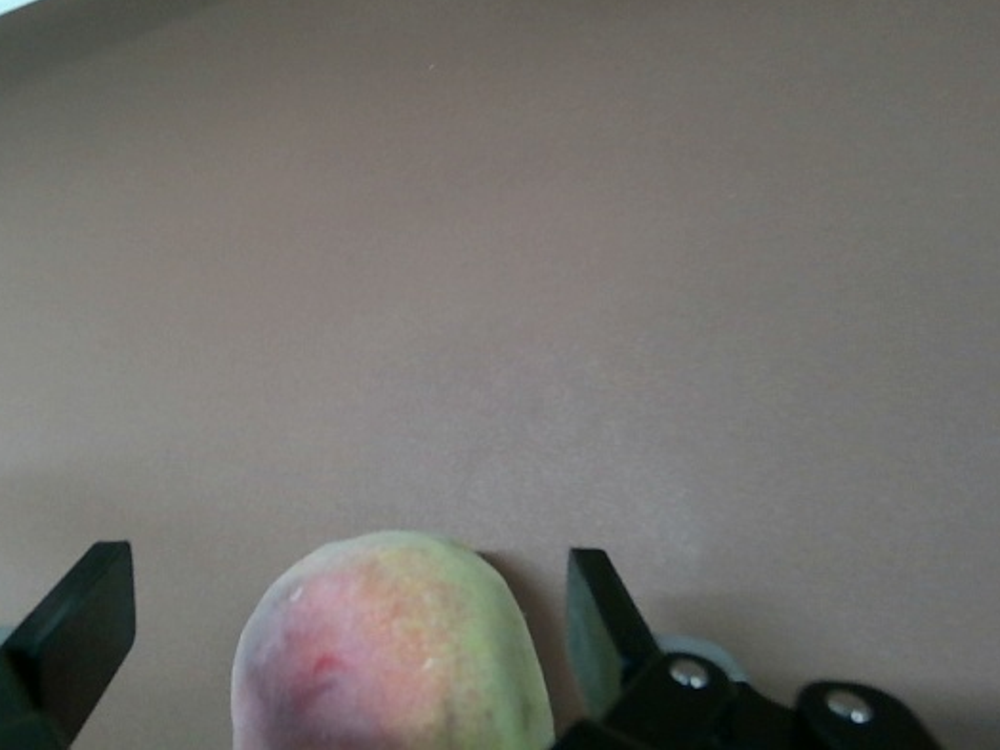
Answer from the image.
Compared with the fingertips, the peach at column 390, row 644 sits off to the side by 0.7 centimetres to the right.
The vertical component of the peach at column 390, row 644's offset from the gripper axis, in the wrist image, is 1.2 centimetres down.
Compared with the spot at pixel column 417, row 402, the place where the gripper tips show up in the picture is lower.
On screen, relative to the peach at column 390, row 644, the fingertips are higher.
